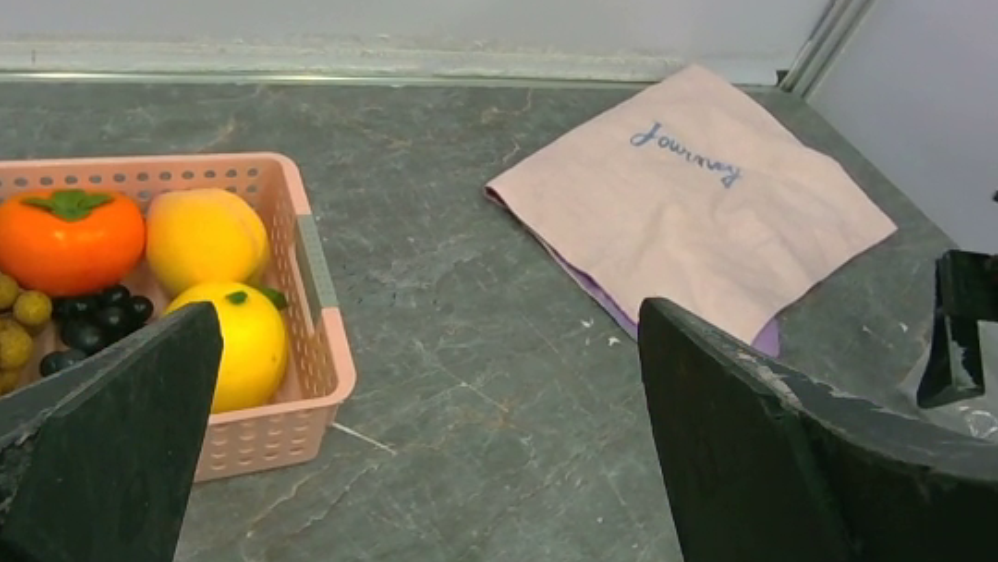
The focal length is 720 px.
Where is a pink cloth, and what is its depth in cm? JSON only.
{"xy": [686, 198], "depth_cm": 69.8}
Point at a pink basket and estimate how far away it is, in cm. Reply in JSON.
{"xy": [283, 433], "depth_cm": 40.2}
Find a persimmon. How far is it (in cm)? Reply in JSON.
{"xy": [69, 241], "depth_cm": 42.4}
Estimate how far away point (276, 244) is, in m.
0.528
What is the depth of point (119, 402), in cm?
10.1
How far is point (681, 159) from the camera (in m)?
0.741
